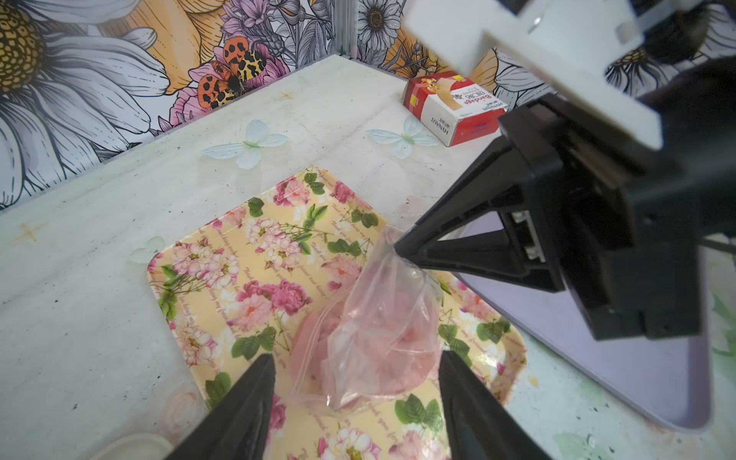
> The flowered tray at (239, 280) closer than 5 in to the fingertips?
No.
